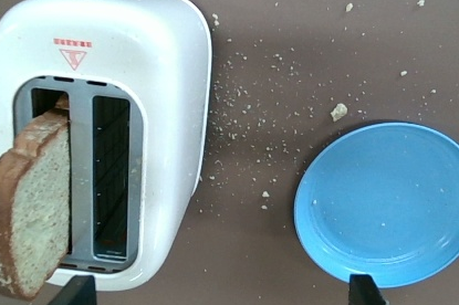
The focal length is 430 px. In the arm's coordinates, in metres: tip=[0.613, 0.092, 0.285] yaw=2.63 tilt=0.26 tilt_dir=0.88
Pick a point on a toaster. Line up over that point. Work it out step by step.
Toaster: pixel (98, 135)
Going straight down, the gripper lands at: (253, 86)
Gap right in the picture ≈ -0.103 m
Gap up in the picture ≈ 0.005 m, after correcting for the viewing angle (in raw pixels, the point is below the landing spot)
Picture right, in the arm's axes = (cos(yaw), sin(yaw)) = (cos(2.63), sin(2.63)) = (-0.872, 0.490)
Picture up, in the arm's axes = (-sin(yaw), cos(yaw)) = (-0.490, -0.872)
Move = gap right × picture right + gap up × picture up = -0.103 × (-0.872, 0.490) + 0.005 × (-0.490, -0.872) = (0.087, -0.055) m
New position = tip + move = (0.613, 0.092) + (0.087, -0.055) = (0.700, 0.037) m
Length of the move = √(0.087² + (-0.055)²) = 0.103 m
Already lined up (within 0.02 m)? 0.103 ≥ 0.02, so no
